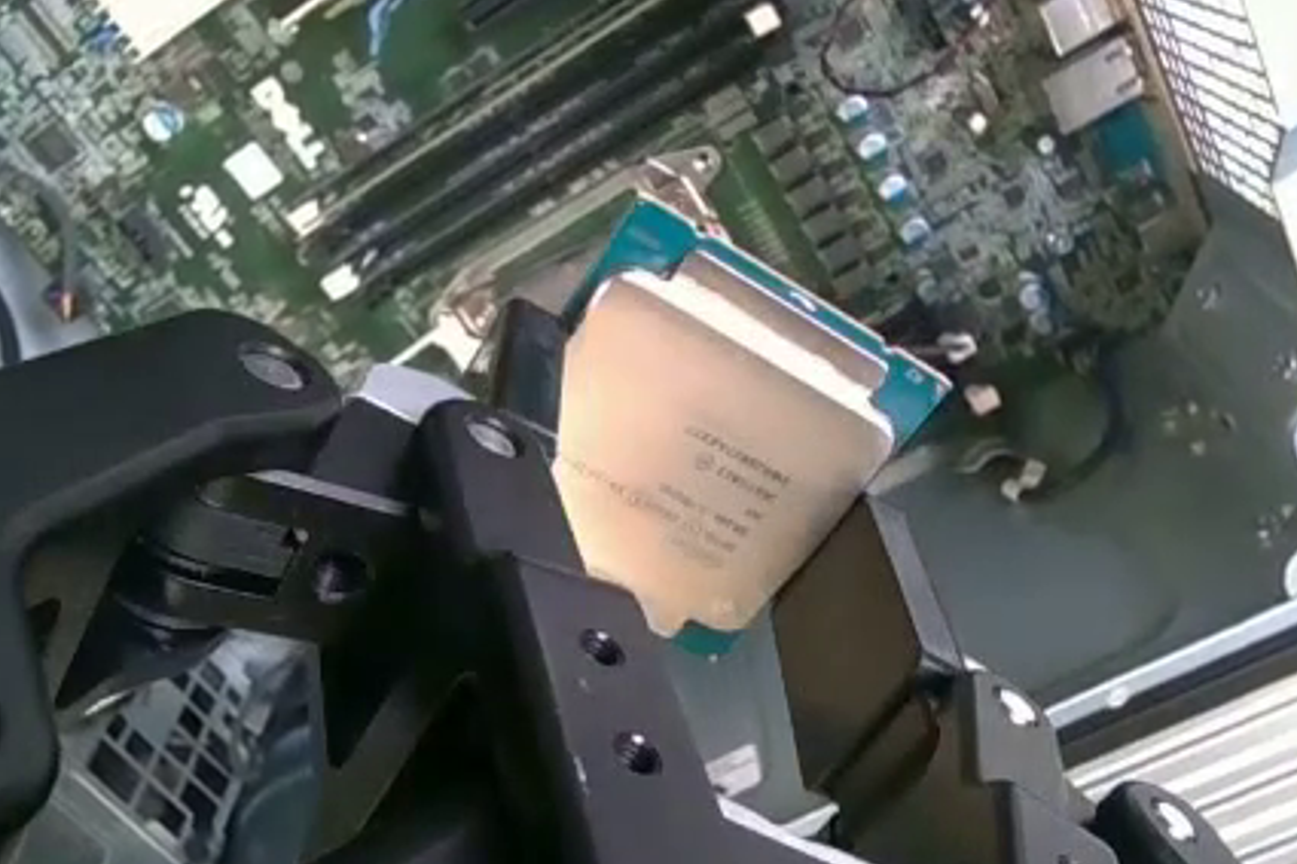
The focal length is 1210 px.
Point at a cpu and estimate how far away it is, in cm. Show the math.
Pixel: (706, 462)
Edges: (565, 350), (835, 523)
Span in pixels = sqrt((835 - 565)**2 + (523 - 350)**2) = 321 px
Physical span ~ 4.0 cm
Depth = focal length * physical span / span in pixels = 1210 * 4.0 / 321 = 15.1 cm
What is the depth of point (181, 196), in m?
0.358
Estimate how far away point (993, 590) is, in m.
0.329
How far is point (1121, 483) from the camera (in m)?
0.336
